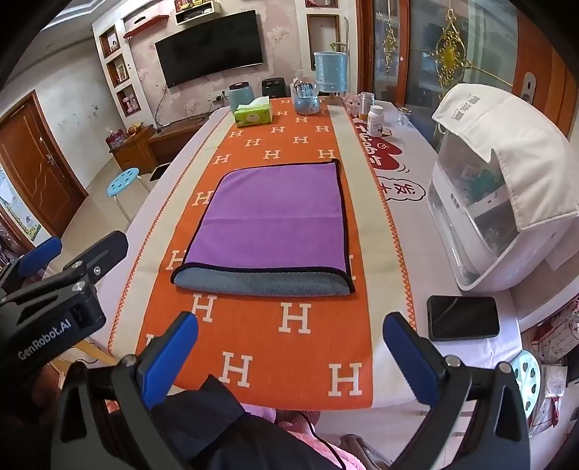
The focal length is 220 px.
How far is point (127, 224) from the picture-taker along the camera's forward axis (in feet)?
5.47

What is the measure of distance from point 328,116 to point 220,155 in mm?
434

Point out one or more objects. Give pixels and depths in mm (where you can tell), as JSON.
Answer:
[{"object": "green tissue box", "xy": [253, 113], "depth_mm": 688}, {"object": "orange H-patterned runner", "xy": [253, 340], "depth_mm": 295}, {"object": "black phone", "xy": [463, 318], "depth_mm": 263}, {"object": "white appliance", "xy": [481, 224]}, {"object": "towel", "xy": [271, 228], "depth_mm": 410}]

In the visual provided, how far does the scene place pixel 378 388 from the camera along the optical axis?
23.6 cm

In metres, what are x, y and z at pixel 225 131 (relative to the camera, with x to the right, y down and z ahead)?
(-0.247, -0.449, 0.734)

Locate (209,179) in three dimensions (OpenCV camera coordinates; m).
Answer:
(-0.217, -0.186, 0.543)

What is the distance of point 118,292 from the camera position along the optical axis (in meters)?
0.36

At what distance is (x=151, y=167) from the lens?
6.915ft

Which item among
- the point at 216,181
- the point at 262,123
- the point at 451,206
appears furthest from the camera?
the point at 262,123

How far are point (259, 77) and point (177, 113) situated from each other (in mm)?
1077

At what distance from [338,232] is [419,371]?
0.33m

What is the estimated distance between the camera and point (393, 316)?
0.326 feet

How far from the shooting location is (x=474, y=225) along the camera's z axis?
230 millimetres

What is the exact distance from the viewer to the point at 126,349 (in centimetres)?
28.6

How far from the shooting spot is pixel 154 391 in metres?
0.06

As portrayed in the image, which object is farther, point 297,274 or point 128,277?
point 128,277

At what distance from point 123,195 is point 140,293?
7.962 ft

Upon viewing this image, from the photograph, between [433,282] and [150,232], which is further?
[150,232]
